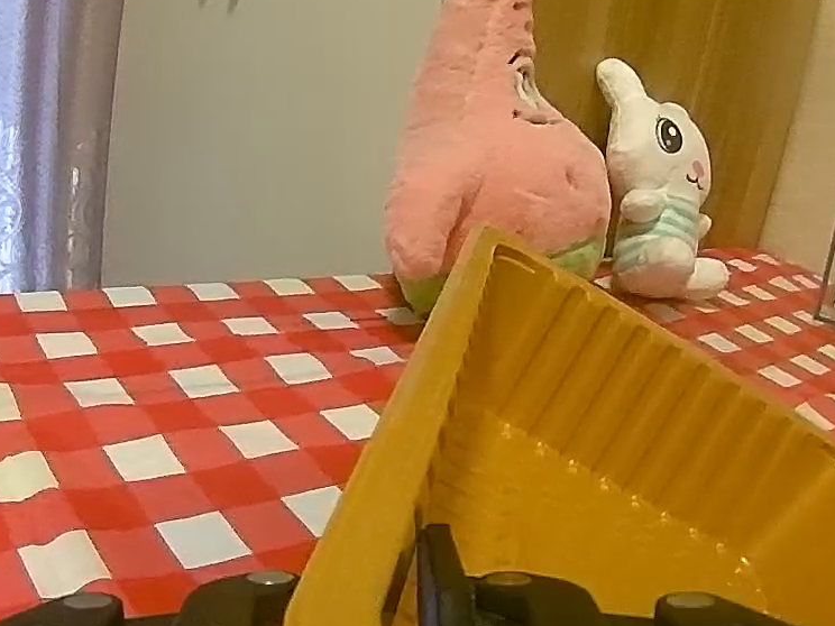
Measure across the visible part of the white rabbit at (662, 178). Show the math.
Actual size ≈ 16.0 cm
Opposite edges: (656, 100), (672, 299)
Size in pixels = √((672 − 656)² + (299 − 100)²) = 200 px
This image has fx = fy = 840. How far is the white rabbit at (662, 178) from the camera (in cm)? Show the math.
Distance from the camera = focal length × actual size / size in pixels = 840 × 16.0 / 200 = 67.2 cm
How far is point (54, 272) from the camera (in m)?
1.324
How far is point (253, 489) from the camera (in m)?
0.335
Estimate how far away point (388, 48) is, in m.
0.629
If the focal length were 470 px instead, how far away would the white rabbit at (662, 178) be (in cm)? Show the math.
Distance from the camera = focal length × actual size / size in pixels = 470 × 16.0 / 200 = 37.6 cm
